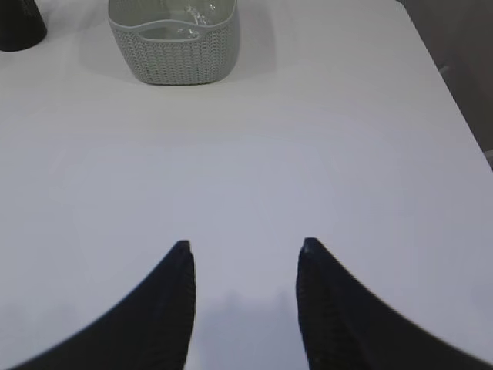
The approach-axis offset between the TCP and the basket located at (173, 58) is 37.0 centimetres.
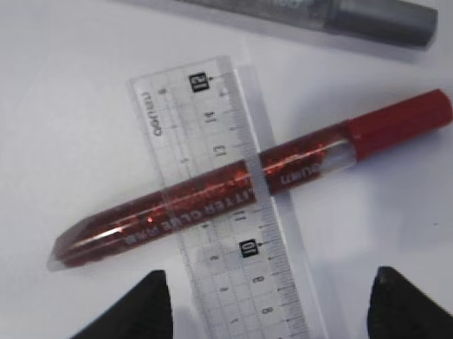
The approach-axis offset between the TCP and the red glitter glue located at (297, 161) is 2.0 centimetres.
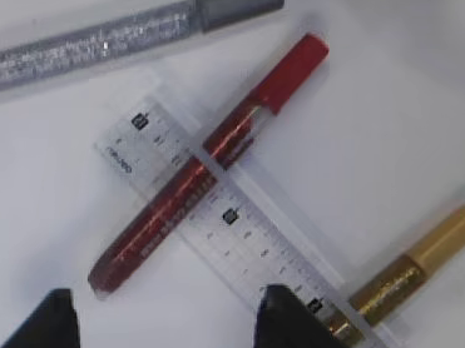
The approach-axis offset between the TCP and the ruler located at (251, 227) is 11.7 centimetres.
